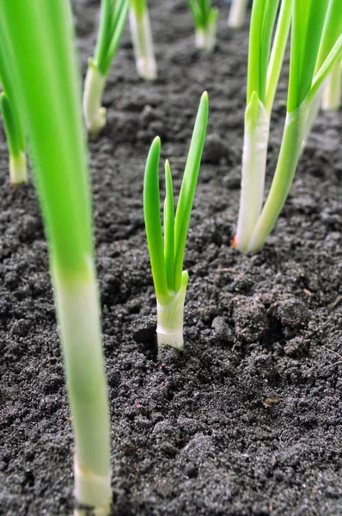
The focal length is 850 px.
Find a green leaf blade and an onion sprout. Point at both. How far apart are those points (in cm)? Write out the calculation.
Green leaf blade: at (188, 187), depth ≈ 31.0 cm
Onion sprout: at (173, 231), depth ≈ 31.2 cm
Gap in the image plane ≈ 1.7 cm
Depth gap = 31.2 - 31.0 = 0.2 cm
Distance = √(gap in the image plane² + depth gap²) = √(1.7² + 0.2²) = 1.7 cm
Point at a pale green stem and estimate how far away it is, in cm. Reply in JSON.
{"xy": [85, 387], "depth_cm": 25.2}
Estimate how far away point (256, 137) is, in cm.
36.0
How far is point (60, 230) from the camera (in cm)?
23.0
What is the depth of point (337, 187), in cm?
45.0
